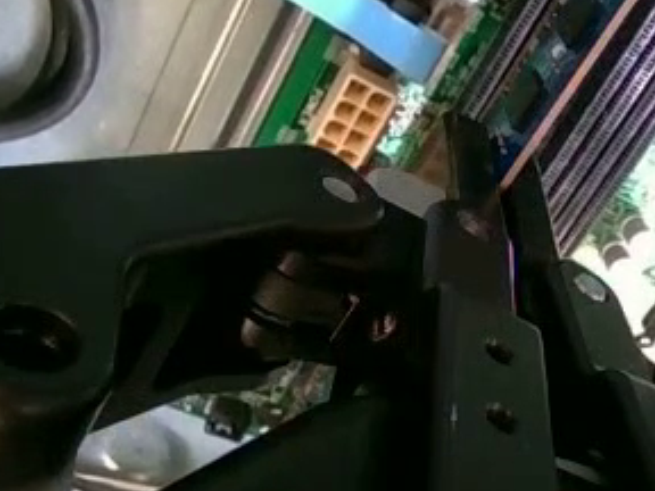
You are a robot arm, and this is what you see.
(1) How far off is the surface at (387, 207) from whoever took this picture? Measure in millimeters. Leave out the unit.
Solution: 121
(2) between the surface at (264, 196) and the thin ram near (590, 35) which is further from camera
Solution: thin ram near (590, 35)
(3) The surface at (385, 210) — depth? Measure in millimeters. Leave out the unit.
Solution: 119
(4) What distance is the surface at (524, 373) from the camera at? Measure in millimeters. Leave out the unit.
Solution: 90
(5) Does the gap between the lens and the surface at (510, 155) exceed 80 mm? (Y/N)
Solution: Y.
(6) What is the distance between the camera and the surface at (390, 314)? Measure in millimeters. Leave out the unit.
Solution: 109
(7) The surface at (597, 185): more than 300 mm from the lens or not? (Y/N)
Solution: N.
